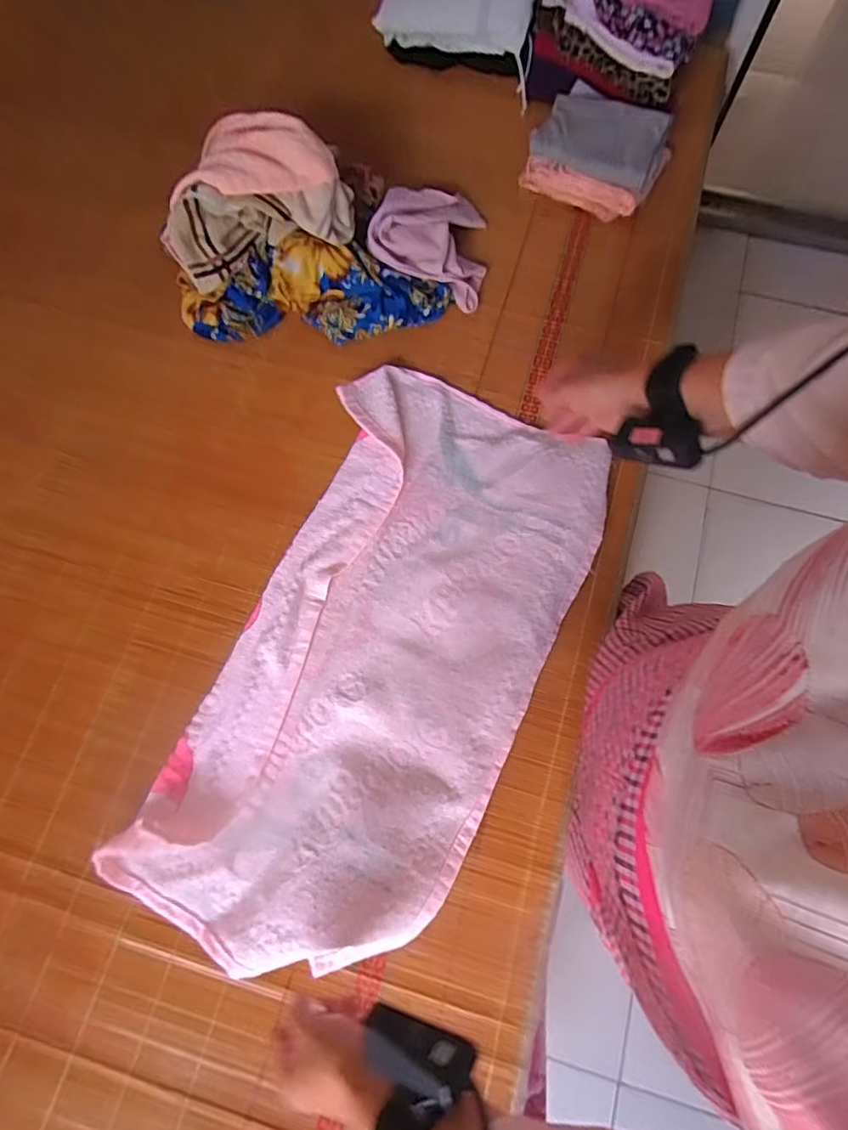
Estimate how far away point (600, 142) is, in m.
0.84
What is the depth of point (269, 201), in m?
0.71
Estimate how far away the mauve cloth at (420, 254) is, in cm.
83.0
